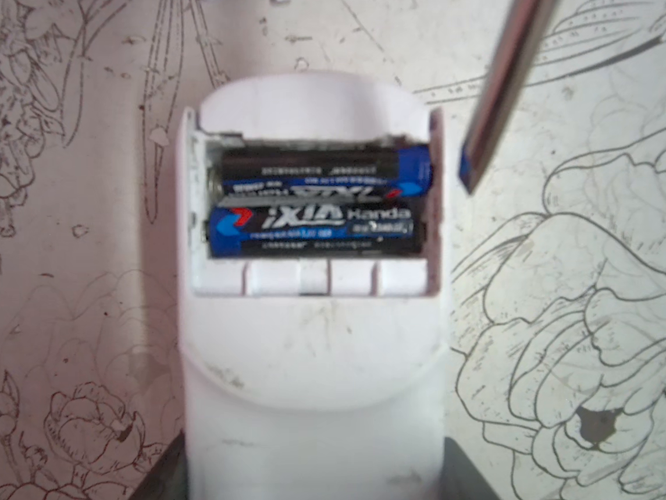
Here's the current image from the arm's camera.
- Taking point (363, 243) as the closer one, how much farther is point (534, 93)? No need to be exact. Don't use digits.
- four centimetres
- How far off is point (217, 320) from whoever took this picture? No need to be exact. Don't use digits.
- eight centimetres
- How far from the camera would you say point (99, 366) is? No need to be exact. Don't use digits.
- twelve centimetres
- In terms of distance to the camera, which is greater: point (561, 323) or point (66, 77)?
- point (561, 323)
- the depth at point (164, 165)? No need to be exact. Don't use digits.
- twelve centimetres
